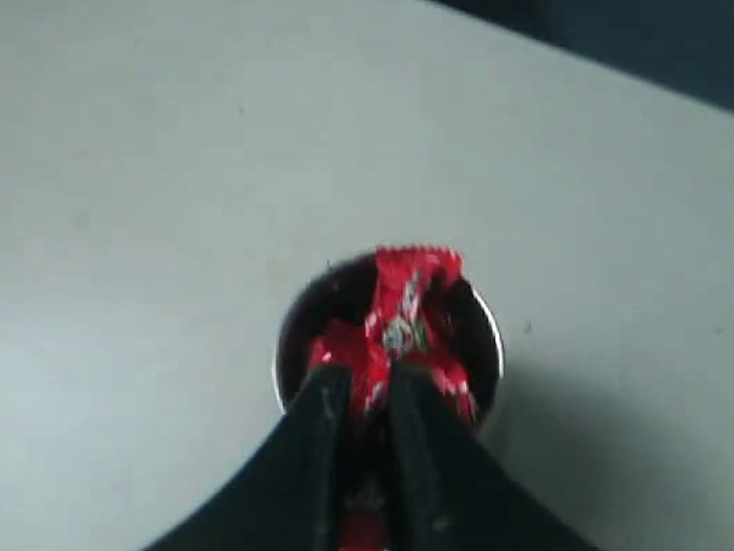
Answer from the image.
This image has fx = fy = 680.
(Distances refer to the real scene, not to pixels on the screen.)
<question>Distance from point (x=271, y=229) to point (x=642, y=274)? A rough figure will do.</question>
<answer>around 162 millimetres</answer>
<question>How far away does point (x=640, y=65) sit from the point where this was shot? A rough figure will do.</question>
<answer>around 746 millimetres</answer>
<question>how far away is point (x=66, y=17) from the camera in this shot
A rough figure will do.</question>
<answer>around 397 millimetres</answer>
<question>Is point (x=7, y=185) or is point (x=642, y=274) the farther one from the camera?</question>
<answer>point (x=7, y=185)</answer>
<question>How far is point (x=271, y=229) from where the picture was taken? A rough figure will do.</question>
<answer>around 313 millimetres</answer>
